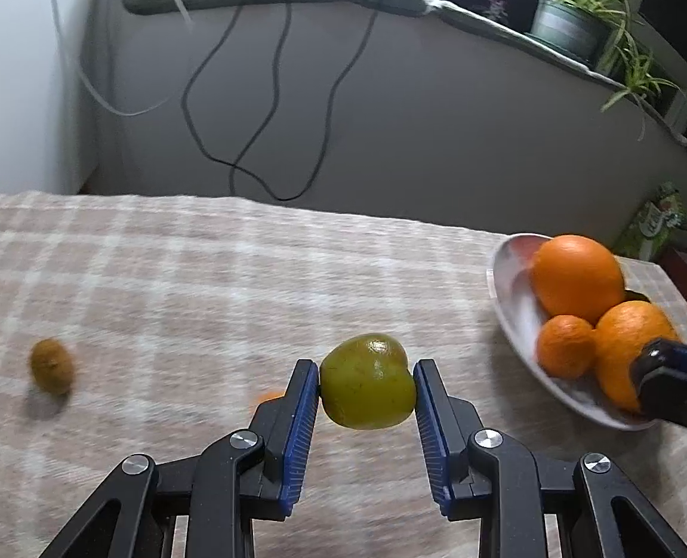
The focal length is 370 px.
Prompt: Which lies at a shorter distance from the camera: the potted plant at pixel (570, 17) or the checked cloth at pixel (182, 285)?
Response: the checked cloth

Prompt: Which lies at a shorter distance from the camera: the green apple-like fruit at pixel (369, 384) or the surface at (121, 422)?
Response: the green apple-like fruit at pixel (369, 384)

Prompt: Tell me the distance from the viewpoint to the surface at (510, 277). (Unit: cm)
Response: approx. 24.2 centimeters

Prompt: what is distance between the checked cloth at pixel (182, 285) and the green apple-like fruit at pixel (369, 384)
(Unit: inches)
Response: approx. 5.7 inches

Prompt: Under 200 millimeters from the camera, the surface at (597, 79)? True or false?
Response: false

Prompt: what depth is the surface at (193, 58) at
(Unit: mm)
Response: approx. 395 millimeters

